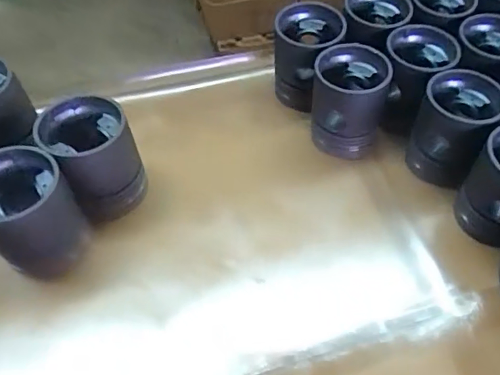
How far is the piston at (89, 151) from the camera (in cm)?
53.5
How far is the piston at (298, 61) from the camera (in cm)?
64.5
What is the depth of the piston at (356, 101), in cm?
60.1
